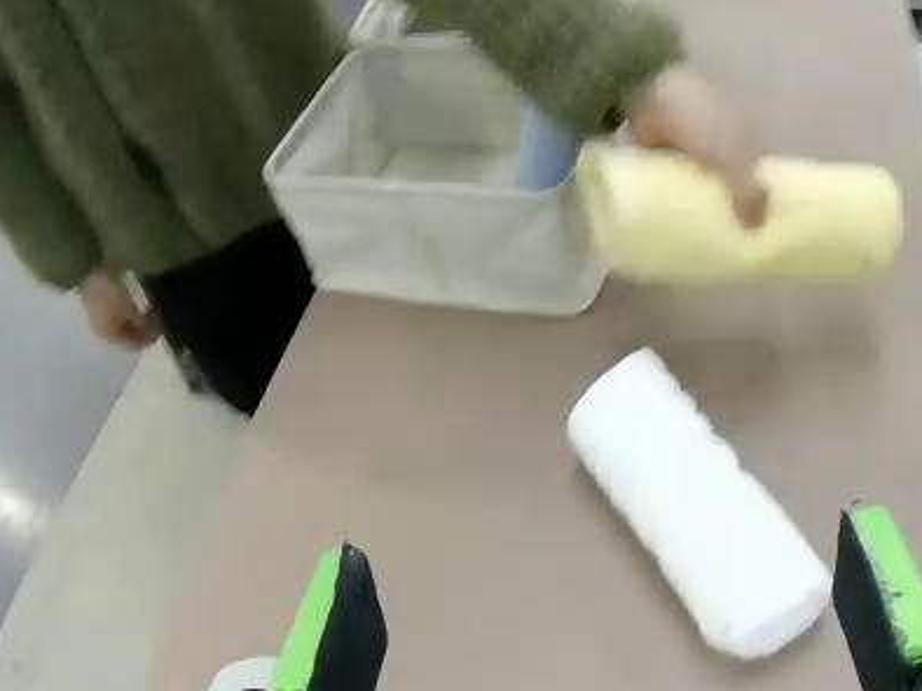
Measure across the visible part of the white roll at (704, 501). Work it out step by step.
Actual size ~ 8.2 cm
Edge pixels: (644, 545), (747, 472)
Apparent size = sqrt((747 - 644)**2 + (545 - 472)**2) = 126 px
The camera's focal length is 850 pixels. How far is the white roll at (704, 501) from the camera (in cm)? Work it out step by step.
Distance from the camera = focal length * actual size / apparent size = 850 * 8.2 / 126 = 55.3 cm
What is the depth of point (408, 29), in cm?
96.2
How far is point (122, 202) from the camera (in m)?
0.795
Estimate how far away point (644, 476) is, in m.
0.542
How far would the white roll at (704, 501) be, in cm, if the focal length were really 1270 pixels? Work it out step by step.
Distance from the camera = focal length * actual size / apparent size = 1270 * 8.2 / 126 = 82.7 cm
